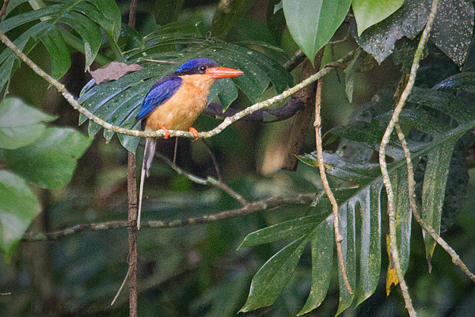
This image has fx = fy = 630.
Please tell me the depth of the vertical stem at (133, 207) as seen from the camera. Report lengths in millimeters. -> 690 mm
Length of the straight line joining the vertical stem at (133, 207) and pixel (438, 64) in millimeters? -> 414 mm
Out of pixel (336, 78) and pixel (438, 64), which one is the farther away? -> Pixel (336, 78)
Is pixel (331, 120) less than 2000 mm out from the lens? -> Yes
